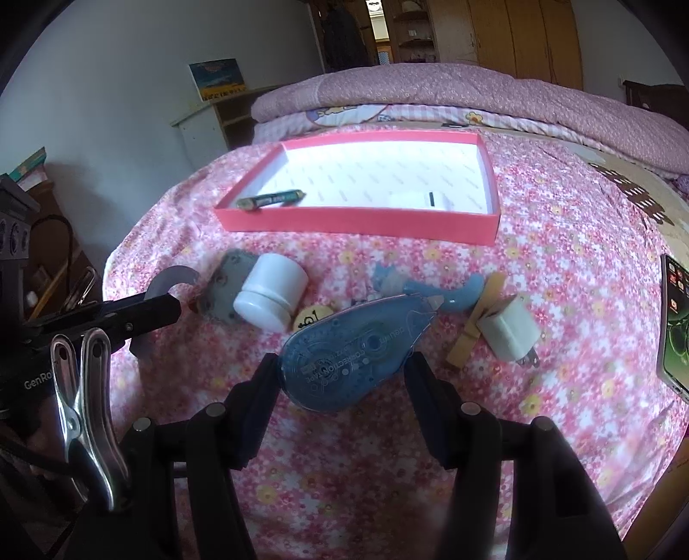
Question: Please give distance of the pink tray @ (357,222) from the white jar @ (272,297).
a: 10 centimetres
b: 7 centimetres
Answer: a

Question: Give me the depth of the white case @ (420,200).
a: 21 centimetres
b: 13 centimetres
Answer: a

Question: Is the white jar @ (272,297) nearer to the point the photo was taken from than the pink tray @ (357,222)?
a: No
b: Yes
Answer: b

Question: Which is further off, the white charger plug @ (510,329) or point (518,143)?
a: point (518,143)
b: the white charger plug @ (510,329)
Answer: a

Question: dist the wooden clothespin @ (471,325) to the blue correction tape dispenser @ (355,349)?
a: 8 centimetres
b: 4 centimetres
c: 16 centimetres
Answer: a

Question: Which object, the blue correction tape dispenser @ (355,349) or the wooden clothespin @ (471,325), has more distance to the camera?
a: the blue correction tape dispenser
b: the wooden clothespin
Answer: b

Question: How far is it from the white charger plug @ (510,329) over to point (371,352)?
a: 14 centimetres
b: 8 centimetres
Answer: b

Question: how far past point (371,352) is point (328,231), depth-wise
a: 19 centimetres
b: 12 centimetres
Answer: b

